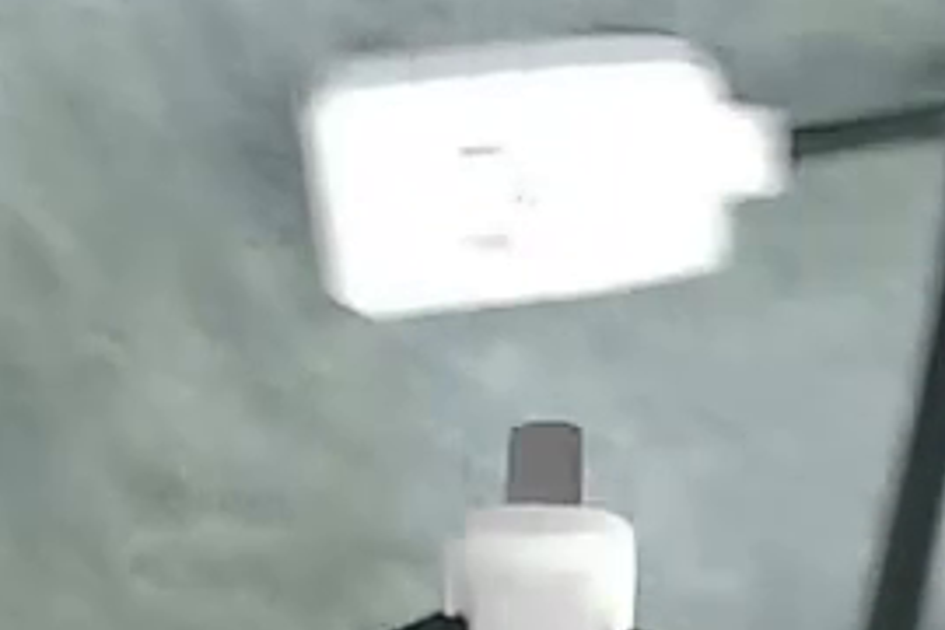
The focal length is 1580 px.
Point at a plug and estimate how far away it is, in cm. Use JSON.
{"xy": [558, 169], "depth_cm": 19.9}
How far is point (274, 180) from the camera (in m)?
0.215
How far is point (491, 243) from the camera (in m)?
0.201
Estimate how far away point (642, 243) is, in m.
0.200
